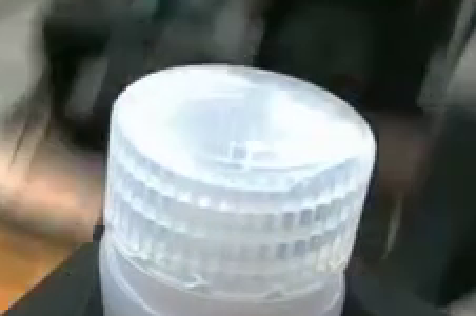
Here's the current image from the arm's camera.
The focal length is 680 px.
Looking at the white cap, how wide is it, in inches? A rough figure will do. 1
